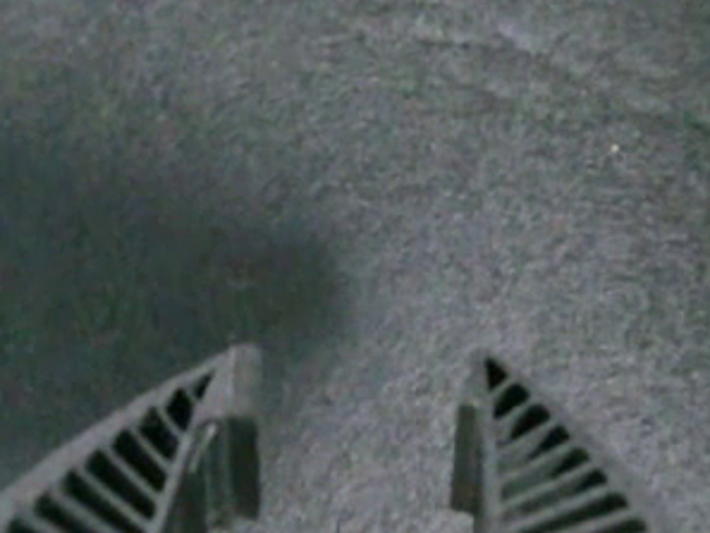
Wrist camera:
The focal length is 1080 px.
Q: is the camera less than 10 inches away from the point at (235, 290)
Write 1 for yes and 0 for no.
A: 1
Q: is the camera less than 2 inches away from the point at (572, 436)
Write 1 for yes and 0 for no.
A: 0
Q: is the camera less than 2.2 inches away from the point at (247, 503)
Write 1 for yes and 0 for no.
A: 0
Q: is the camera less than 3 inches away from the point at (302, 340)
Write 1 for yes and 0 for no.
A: 0
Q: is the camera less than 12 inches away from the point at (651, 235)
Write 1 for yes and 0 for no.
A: 1
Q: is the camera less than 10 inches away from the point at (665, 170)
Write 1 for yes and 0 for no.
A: 1
